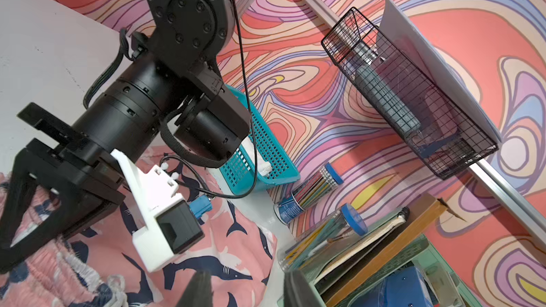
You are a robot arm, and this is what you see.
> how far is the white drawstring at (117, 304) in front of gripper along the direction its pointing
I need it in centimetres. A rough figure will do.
About 5 cm.
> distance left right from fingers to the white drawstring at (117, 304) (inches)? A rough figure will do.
Left by 4 in.
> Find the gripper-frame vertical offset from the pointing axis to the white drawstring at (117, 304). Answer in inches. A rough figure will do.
Down by 4 in.
